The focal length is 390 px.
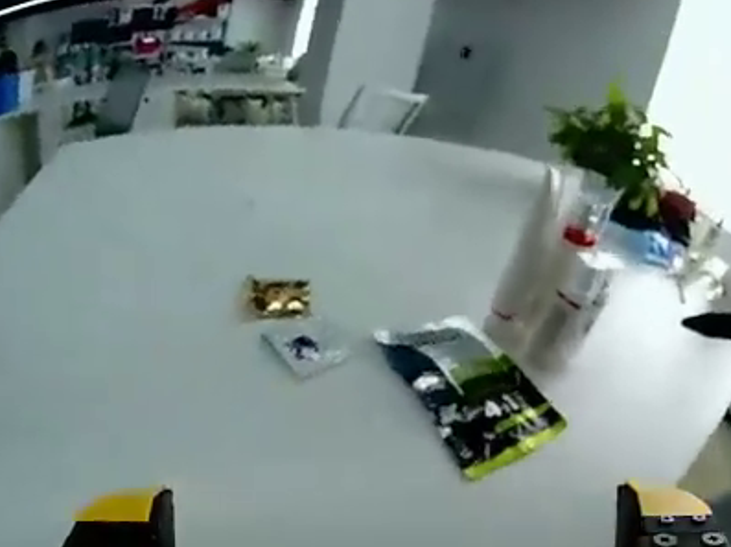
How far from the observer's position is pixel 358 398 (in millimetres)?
282

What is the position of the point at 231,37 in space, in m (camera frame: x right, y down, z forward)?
(-1.831, -3.266, 4.386)

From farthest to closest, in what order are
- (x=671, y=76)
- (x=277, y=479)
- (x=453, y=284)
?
1. (x=671, y=76)
2. (x=453, y=284)
3. (x=277, y=479)

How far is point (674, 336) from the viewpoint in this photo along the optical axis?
478mm

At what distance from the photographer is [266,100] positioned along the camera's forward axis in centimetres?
380.2

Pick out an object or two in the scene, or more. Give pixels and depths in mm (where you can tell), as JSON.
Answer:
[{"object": "small clear sachet", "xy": [302, 349]}, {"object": "round white bench", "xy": [124, 297], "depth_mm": 329}, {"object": "gold sachet", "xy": [278, 297], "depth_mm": 370}]

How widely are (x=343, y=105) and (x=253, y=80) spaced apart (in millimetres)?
710

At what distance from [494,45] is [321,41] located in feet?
4.38

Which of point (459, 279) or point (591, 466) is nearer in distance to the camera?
point (591, 466)

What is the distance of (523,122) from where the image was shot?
2561 millimetres

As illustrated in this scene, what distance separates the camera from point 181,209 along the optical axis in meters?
0.51

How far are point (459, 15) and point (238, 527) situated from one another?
12.149ft

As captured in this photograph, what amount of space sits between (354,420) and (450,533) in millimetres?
105

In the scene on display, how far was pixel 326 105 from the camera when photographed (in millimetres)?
2625

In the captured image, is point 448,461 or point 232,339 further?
point 232,339

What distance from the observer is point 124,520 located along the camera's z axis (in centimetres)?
7.0

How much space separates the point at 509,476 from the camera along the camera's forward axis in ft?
0.78

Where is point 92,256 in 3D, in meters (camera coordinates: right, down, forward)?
(-0.320, -0.031, 0.377)
